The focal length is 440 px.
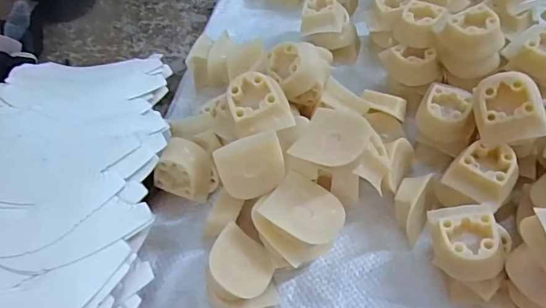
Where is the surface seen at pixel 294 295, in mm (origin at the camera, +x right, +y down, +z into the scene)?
(14, 91, 282)

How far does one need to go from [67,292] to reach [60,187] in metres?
0.067

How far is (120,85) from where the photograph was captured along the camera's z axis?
349mm

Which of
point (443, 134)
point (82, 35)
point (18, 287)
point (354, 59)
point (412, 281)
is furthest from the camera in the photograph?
point (82, 35)

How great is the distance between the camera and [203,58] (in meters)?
0.364

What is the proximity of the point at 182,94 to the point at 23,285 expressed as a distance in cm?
20.1

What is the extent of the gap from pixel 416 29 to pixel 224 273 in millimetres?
242

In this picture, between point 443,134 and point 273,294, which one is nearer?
point 273,294

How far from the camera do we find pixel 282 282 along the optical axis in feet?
0.943

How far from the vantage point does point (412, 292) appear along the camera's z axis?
0.283m

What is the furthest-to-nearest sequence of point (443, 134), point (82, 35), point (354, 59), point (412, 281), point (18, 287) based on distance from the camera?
1. point (82, 35)
2. point (354, 59)
3. point (443, 134)
4. point (412, 281)
5. point (18, 287)

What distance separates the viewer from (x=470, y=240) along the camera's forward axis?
267 millimetres

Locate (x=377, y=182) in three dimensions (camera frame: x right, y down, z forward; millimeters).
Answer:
(68, 19, 286)

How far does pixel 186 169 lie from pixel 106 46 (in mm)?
222

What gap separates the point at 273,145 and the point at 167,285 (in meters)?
0.116

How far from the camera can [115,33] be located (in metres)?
0.454

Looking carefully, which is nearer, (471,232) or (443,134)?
(471,232)

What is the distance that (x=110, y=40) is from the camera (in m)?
0.447

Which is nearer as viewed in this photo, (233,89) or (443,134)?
(233,89)

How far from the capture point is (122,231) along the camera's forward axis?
269 millimetres

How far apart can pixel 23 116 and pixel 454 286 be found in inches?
12.55

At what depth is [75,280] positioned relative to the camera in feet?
0.831

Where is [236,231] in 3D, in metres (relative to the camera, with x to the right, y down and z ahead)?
(-0.023, 0.049, 0.274)
